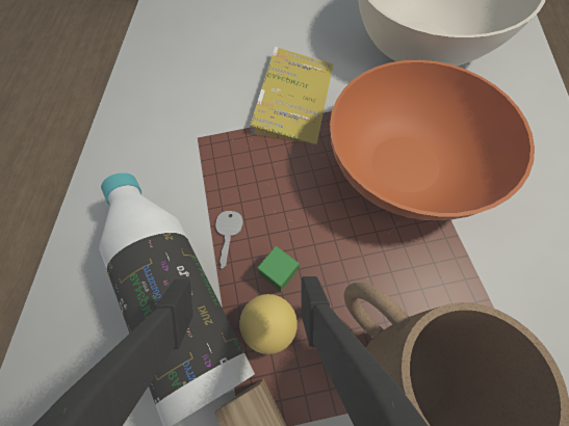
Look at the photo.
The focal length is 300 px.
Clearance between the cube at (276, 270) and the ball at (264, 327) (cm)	0.8 cm
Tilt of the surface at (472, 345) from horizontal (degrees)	87 degrees
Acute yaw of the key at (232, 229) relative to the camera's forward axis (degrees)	3 degrees
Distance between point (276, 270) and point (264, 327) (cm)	4.9 cm
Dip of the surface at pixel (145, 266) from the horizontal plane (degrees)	3 degrees
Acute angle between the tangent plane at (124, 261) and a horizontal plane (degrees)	18 degrees
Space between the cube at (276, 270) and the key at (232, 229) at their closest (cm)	3.0 cm
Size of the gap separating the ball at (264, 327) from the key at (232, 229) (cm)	4.4 cm
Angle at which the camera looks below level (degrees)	64 degrees
